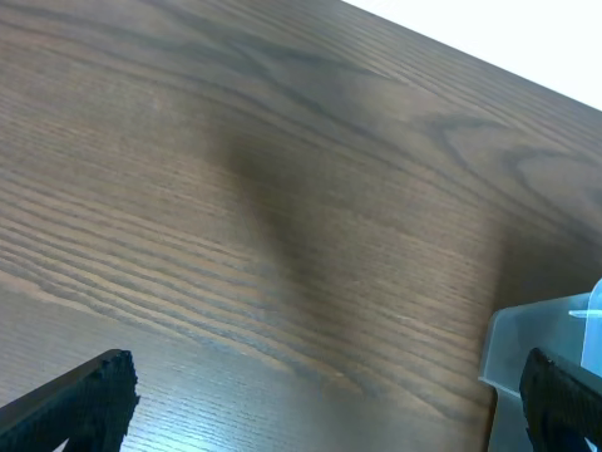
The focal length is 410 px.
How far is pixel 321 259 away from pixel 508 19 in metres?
0.285

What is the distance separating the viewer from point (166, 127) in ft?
1.168

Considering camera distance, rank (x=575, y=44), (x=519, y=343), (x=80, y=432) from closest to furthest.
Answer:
(x=80, y=432) → (x=519, y=343) → (x=575, y=44)

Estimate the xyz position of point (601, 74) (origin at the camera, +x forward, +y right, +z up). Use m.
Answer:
(0.395, 0.305, 0.153)

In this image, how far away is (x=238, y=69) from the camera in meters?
0.378

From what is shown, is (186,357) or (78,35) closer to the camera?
(186,357)

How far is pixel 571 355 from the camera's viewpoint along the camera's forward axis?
24.0cm

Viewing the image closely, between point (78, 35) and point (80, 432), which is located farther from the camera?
point (78, 35)

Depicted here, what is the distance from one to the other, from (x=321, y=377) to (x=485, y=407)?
150 mm

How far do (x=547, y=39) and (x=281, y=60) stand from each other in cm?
25.6

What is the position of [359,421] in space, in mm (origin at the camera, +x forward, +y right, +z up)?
(328, 48, -159)

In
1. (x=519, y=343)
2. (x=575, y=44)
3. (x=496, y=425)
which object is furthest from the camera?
(x=575, y=44)

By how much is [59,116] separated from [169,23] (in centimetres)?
12.8

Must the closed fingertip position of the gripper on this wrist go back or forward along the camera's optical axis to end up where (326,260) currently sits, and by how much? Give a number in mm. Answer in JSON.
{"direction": "forward", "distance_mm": 258}

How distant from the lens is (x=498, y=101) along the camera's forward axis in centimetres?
41.5

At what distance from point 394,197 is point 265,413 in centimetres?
21.5

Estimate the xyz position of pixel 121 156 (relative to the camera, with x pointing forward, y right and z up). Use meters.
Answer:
(0.345, -0.149, 0.058)

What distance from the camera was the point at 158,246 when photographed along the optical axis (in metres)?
0.334

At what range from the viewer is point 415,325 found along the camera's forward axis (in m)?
0.352

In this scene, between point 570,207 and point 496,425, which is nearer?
point 496,425

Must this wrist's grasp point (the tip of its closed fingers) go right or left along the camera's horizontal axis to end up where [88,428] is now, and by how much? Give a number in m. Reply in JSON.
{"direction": "left", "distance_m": 0.046}

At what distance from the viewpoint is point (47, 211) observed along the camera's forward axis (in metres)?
0.327

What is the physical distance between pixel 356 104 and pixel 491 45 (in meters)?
0.159

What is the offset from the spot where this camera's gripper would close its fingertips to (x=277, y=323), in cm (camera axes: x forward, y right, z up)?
(24.0, -2.2, -4.6)

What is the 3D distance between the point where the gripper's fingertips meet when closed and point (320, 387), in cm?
25.4

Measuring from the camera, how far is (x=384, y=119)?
39.0 cm

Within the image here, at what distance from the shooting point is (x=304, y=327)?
0.338 metres
